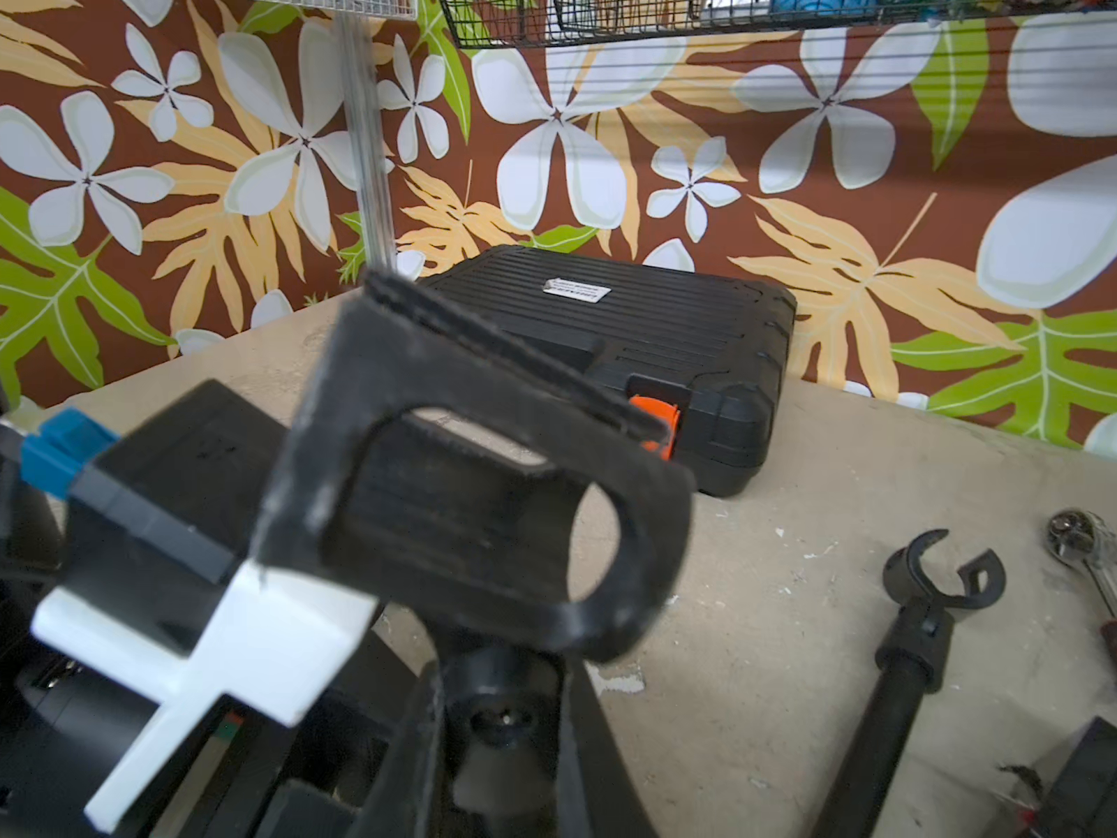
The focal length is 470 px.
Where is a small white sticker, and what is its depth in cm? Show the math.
Pixel: (577, 290)
Endpoints: (543, 284), (604, 296)
Apparent span = √((604 − 543)² + (296 − 284)²) = 62 px
True span ≈ 6.4 cm
Depth = focal length × true span ÷ apparent span = 470 × 6.4 ÷ 62 = 48.5 cm
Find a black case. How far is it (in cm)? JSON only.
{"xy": [657, 348], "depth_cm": 37.0}
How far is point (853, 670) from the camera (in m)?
0.244
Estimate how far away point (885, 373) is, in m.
0.480
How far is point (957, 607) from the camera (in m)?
0.230
